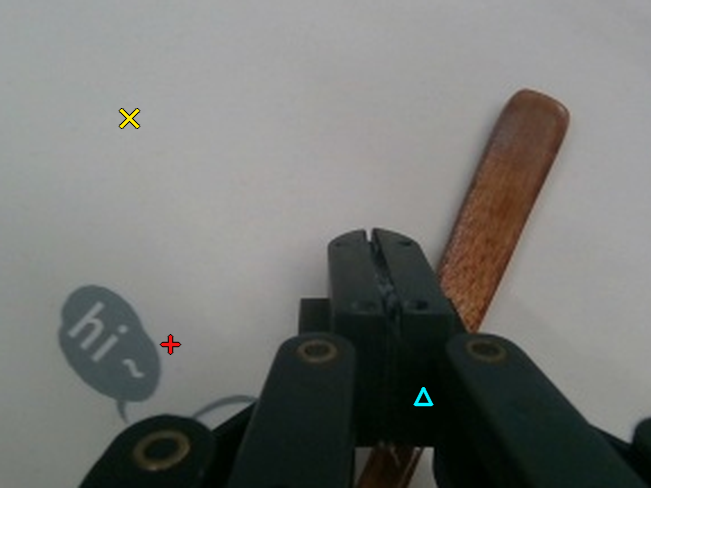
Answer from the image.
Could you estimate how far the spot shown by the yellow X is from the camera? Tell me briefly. Around 137 millimeters.
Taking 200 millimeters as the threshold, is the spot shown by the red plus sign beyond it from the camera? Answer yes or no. No
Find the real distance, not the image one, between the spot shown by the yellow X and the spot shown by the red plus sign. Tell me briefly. Around 65 millimeters.
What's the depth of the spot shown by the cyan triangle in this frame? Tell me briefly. 77 millimeters.
